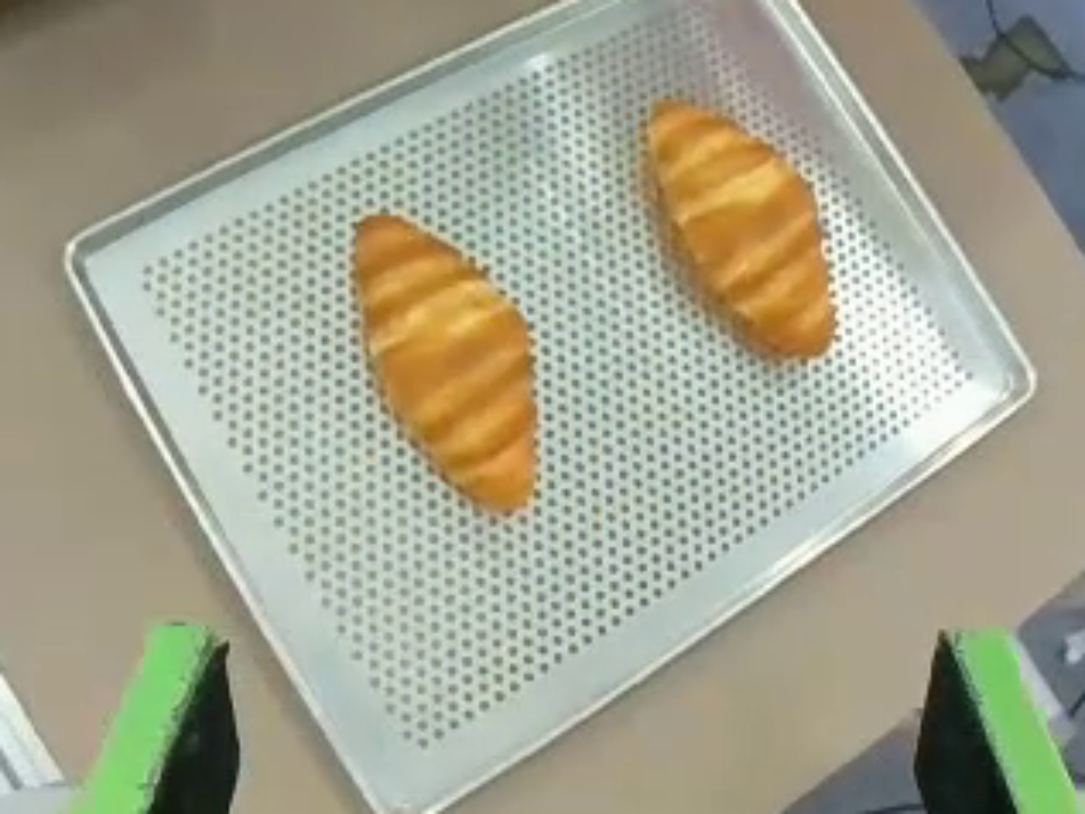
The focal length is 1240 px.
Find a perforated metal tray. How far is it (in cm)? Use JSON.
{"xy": [450, 631], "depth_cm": 54.7}
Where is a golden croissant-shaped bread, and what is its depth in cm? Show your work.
Pixel: (450, 340)
Edge pixels: (427, 234), (481, 502)
Apparent size = √((481 - 427)² + (502 - 234)²) = 273 px
Real size ≈ 12.3 cm
Depth = focal length · real size / apparent size = 1240 · 12.3 / 273 = 55.9 cm
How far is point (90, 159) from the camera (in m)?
0.566
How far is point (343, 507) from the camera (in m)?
0.551
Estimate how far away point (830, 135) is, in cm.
66.4
